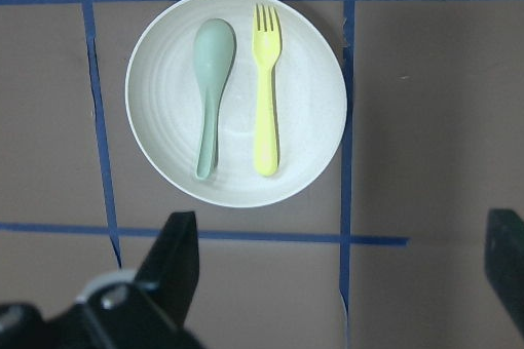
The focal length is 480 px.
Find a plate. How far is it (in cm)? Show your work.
Pixel: (161, 94)
Edges: (125, 98), (345, 98)
Size in pixels = 345 − 125 = 220 px
Actual size ≈ 19.9 cm
Distance = focal length × actual size / size in pixels = 480 × 19.9 / 220 = 43.4 cm
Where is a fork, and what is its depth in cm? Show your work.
Pixel: (267, 38)
Edges: (266, 5), (266, 176)
Size in pixels = 176 − 5 = 171 px
Actual size ≈ 15.8 cm
Distance = focal length × actual size / size in pixels = 480 × 15.8 / 171 = 44.4 cm
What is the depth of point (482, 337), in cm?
49.7
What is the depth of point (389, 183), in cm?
46.2
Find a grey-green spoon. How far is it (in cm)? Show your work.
Pixel: (214, 46)
Edges: (214, 18), (214, 166)
Size in pixels = 166 − 18 = 148 px
Actual size ≈ 14.0 cm
Distance = focal length × actual size / size in pixels = 480 × 14.0 / 148 = 45.4 cm
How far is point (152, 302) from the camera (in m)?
0.11
